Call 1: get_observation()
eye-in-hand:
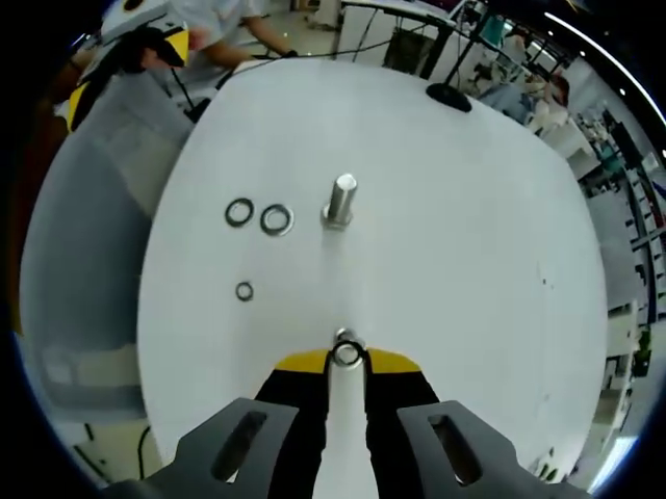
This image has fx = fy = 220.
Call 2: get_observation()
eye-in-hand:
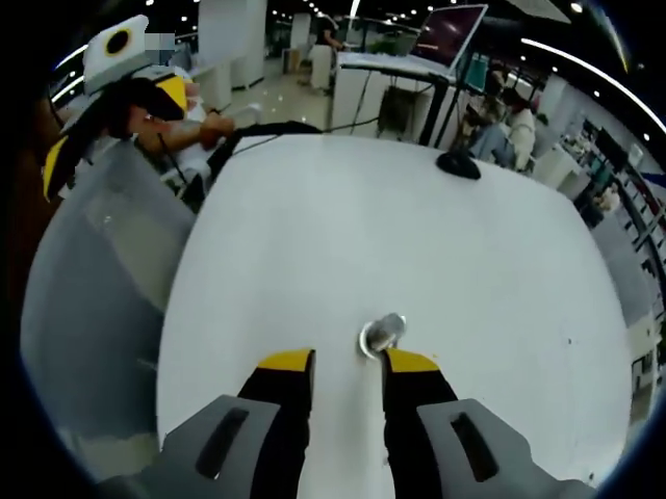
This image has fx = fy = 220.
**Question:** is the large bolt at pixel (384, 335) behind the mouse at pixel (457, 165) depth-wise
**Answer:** No.

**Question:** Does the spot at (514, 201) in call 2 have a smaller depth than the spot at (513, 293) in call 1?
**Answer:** No.

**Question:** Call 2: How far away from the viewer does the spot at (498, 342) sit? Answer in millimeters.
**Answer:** Around 197 millimetres.

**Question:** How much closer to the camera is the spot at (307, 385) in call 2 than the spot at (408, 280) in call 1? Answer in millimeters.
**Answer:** 143 millimetres.

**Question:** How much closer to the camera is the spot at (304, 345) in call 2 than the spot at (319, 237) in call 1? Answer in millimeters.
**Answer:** 29 millimetres.

